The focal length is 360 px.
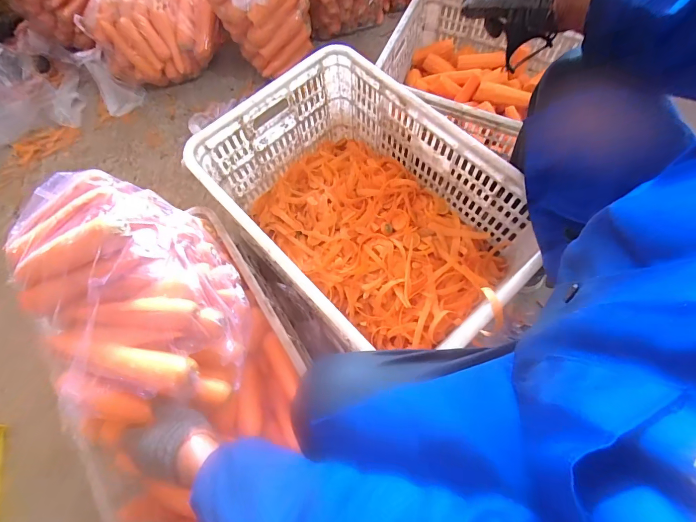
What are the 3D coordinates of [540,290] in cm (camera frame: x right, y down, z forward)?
(46.3, 7.1, 86.3)

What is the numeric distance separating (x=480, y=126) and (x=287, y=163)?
470 mm

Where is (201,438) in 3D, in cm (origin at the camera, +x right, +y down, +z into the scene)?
(-16.8, 20.3, 41.1)

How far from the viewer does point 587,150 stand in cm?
49.7

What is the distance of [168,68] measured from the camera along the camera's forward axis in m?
1.127

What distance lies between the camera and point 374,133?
0.893m

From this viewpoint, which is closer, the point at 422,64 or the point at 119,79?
the point at 422,64

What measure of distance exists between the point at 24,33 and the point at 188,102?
0.734 meters

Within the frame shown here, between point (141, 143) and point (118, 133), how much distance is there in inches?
2.79

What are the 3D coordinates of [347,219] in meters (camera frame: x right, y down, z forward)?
(-0.002, -0.100, 0.865)

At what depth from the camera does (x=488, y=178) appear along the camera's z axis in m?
0.676

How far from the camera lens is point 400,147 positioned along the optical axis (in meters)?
0.846

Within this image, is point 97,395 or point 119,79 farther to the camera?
point 119,79

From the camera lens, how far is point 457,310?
751 mm

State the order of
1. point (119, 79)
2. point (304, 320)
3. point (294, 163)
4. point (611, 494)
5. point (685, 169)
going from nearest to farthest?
point (611, 494) < point (685, 169) < point (304, 320) < point (294, 163) < point (119, 79)

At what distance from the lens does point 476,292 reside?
2.464 feet

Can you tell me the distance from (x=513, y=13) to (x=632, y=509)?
20.39 inches

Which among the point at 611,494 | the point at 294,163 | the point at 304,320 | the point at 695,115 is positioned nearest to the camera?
the point at 611,494

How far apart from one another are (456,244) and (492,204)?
0.446ft

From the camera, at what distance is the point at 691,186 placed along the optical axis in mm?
257

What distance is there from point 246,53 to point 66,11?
0.622m

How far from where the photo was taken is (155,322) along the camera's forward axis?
19.77 inches

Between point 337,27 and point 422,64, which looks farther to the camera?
point 337,27
